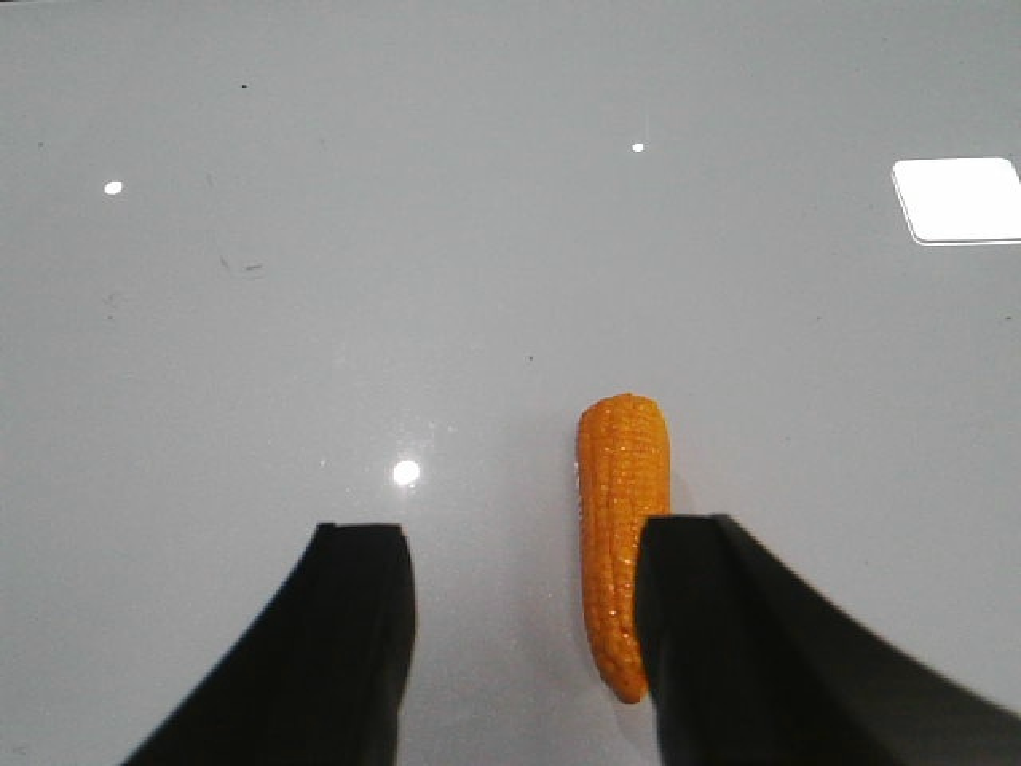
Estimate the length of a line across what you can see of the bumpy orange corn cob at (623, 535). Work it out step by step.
Actual size ~ 13.2 cm
Edge pixels: (623, 394), (623, 701)
Size in the image = 701 - 394 = 307 px
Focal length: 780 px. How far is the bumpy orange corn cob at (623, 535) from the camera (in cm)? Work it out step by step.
Depth = focal length * actual size / size in the image = 780 * 13.2 / 307 = 33.5 cm
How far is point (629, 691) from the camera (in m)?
0.31
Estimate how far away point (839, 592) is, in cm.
34.8
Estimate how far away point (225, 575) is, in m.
0.38
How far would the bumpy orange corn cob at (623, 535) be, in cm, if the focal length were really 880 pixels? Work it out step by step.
Depth = focal length * actual size / size in the image = 880 * 13.2 / 307 = 37.8 cm
